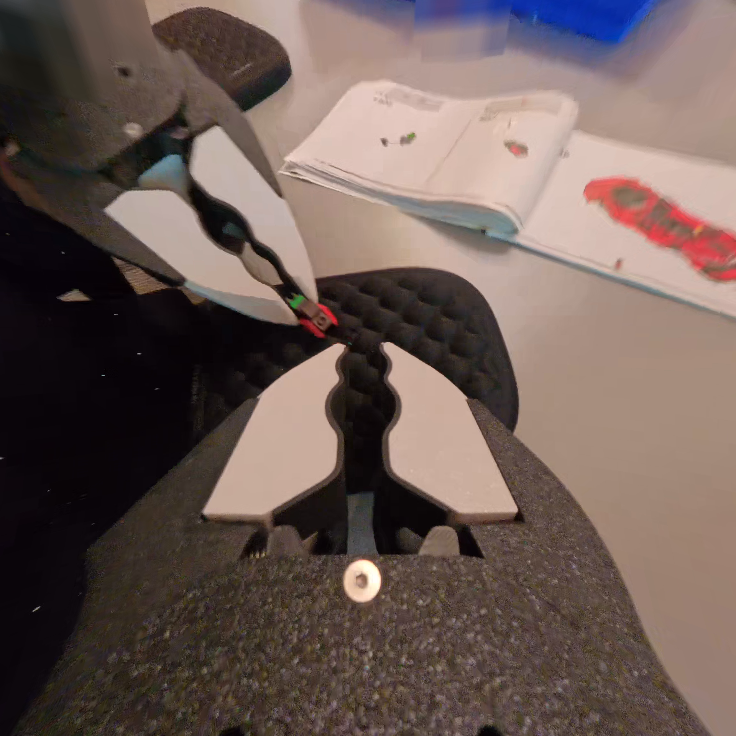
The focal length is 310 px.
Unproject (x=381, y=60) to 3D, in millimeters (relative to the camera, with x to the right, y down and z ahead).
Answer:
(14, -306, 308)

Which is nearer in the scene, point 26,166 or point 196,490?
point 196,490

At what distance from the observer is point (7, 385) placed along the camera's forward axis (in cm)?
15.6

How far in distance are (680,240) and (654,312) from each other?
0.06m

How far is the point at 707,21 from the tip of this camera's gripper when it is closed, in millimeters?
473

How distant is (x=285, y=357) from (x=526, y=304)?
0.489 feet

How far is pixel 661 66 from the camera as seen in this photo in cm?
26.9

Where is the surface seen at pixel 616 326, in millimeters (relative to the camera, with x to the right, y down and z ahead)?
(145, -24, 180)

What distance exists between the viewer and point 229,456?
76 millimetres

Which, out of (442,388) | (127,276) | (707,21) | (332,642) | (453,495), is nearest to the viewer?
(332,642)

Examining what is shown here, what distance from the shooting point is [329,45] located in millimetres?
326

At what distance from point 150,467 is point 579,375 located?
242 mm

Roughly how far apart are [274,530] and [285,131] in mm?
330

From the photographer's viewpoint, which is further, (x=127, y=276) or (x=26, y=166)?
(x=127, y=276)

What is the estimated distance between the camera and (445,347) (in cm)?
16.4

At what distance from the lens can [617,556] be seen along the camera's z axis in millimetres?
138

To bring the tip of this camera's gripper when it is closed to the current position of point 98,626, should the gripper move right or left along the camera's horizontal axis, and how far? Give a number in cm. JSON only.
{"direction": "left", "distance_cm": 4.0}

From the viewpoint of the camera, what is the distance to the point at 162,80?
13.3 cm

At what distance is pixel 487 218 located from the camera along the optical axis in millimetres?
203

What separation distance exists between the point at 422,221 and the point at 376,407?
14.8 centimetres

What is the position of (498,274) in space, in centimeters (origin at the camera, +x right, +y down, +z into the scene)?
(8.5, -6.1, 20.1)

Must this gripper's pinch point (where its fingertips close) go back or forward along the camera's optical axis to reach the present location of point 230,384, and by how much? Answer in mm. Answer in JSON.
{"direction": "forward", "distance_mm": 22}

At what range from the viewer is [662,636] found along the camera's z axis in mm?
126

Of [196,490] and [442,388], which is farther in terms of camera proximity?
[442,388]

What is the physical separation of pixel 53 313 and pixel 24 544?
0.13 metres

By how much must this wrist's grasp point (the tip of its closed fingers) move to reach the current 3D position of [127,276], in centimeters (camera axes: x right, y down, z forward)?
(-17.6, -5.9, 8.4)

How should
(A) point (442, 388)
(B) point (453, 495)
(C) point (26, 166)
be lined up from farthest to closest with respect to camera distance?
(C) point (26, 166)
(A) point (442, 388)
(B) point (453, 495)
